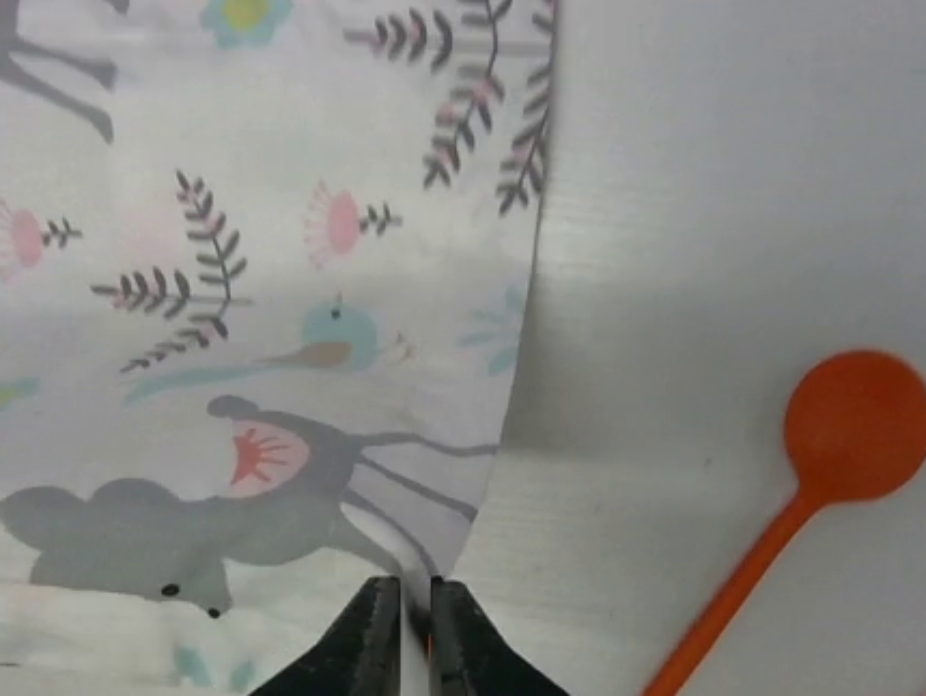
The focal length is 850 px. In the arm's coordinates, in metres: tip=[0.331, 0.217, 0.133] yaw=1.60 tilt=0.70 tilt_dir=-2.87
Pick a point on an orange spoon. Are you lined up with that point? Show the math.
Orange spoon: at (858, 421)
Going straight down, the gripper lands at: (499, 470)
Error right in the image ≈ 0.105 m
Error up in the image ≈ 0.017 m
Image right, in the arm's axes = (cos(yaw), sin(yaw)) = (cos(1.60), sin(1.60)) = (-0.029, 1.000)
Image up, in the arm's axes = (-sin(yaw), cos(yaw)) = (-1.000, -0.029)
Move = error right * image right + error up * image up = 0.105 * (-0.029, 1.000) + 0.017 * (-1.000, -0.029) = (-0.020, 0.105) m
Goal = tip + move = (0.331, 0.217) + (-0.020, 0.105) = (0.311, 0.322) m
Distance to move = sqrt((-0.020)^2 + 0.105^2) = 0.107 m
Lined up (within 0.02 m)? 0.107 >= 0.02, so no
